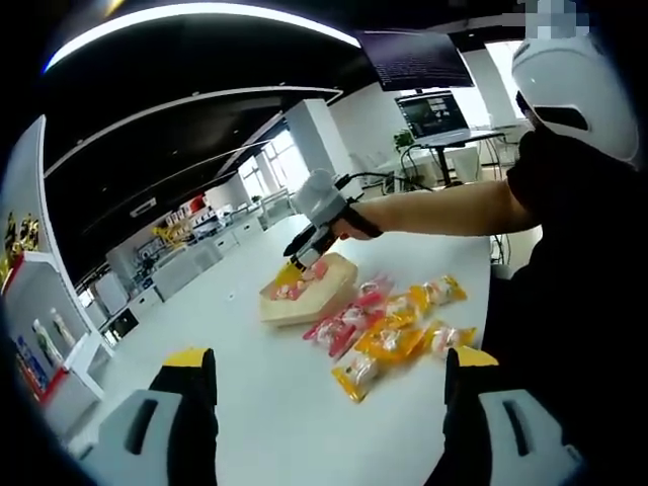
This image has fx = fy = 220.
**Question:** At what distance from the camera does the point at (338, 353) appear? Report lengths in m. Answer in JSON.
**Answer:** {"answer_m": 0.25}

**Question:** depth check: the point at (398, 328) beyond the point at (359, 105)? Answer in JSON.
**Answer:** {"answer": false}

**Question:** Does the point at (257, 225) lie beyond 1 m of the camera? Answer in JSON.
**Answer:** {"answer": true}

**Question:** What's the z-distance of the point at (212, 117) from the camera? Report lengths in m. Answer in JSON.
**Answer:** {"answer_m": 2.82}

